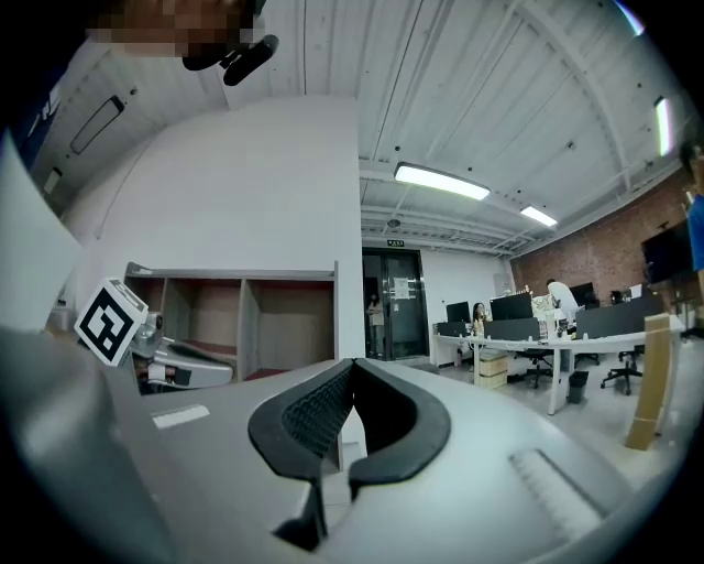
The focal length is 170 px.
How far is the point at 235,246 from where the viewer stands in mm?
538

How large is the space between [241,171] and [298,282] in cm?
68.4

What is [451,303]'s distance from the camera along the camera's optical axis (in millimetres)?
3499

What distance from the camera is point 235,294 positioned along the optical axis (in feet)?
1.635

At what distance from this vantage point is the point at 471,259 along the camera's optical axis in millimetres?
3858

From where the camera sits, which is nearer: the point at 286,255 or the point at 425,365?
the point at 286,255

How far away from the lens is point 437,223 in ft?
8.922

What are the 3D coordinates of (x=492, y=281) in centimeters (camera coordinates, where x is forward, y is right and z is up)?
(375.6, 371.2, -8.6)

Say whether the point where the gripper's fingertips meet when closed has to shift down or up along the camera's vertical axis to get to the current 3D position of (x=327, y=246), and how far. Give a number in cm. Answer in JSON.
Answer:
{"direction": "up", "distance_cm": 16.8}

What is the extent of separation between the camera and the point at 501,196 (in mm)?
2028

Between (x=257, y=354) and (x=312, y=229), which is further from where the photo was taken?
(x=312, y=229)

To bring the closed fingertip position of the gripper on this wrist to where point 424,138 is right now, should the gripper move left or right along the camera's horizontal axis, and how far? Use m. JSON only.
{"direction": "right", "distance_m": 0.735}

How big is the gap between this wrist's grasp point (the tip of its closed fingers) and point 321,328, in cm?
43.2

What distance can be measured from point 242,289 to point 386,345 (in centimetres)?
329.9

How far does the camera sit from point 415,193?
87.82 inches

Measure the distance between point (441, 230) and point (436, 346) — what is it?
98.47 inches

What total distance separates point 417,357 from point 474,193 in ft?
10.221

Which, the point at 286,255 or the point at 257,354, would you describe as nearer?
the point at 257,354

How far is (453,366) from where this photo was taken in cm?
309.3

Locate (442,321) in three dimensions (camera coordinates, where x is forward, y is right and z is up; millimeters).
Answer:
(3369, 1936, -946)

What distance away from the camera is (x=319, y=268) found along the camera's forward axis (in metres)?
0.560

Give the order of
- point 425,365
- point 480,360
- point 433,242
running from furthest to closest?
point 433,242 > point 425,365 > point 480,360

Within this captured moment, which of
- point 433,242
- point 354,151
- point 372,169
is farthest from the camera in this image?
point 433,242

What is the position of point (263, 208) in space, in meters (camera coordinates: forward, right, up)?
(0.591, -0.369, 0.280)

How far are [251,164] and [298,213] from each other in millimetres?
426

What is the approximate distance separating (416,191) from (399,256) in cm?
176.4

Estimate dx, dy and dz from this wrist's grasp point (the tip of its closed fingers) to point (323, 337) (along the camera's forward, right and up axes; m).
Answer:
(0.399, -0.092, -0.135)
